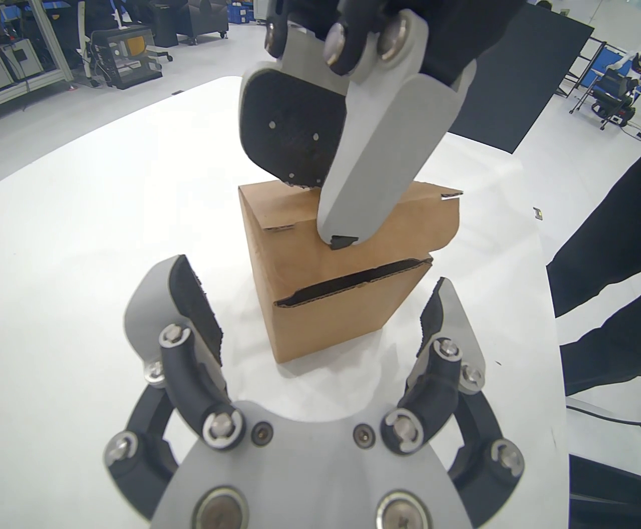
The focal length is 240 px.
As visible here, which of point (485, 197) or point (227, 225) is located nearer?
point (227, 225)

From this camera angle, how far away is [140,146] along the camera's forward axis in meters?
0.307

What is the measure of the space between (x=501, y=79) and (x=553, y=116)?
389.0 cm

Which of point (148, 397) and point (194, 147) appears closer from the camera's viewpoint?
point (148, 397)

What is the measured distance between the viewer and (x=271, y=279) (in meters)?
0.089

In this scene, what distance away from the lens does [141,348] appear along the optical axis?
0.264 feet

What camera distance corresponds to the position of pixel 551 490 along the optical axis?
0.121 meters

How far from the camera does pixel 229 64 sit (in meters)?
2.807

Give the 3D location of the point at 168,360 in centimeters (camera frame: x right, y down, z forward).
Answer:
(-4.4, 2.8, 7.1)

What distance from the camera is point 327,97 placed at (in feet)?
0.282

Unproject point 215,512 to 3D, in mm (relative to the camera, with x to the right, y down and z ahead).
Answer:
(-20, 50, 45)

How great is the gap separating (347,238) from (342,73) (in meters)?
0.047

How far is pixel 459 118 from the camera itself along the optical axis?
824 mm

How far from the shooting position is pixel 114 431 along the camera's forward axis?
128 mm

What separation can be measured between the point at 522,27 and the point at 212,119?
90.3cm

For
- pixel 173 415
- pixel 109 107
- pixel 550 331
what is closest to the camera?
pixel 173 415

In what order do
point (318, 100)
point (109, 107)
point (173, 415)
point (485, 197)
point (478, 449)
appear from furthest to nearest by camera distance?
point (109, 107) > point (485, 197) > point (173, 415) > point (318, 100) > point (478, 449)

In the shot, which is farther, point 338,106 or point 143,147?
point 143,147

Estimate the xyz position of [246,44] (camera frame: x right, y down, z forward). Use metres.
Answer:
(-1.039, -3.486, 3.539)

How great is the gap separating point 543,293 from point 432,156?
0.790ft

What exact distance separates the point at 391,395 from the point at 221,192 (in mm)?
250

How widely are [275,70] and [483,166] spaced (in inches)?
15.65

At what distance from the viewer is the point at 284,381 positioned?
0.153 meters
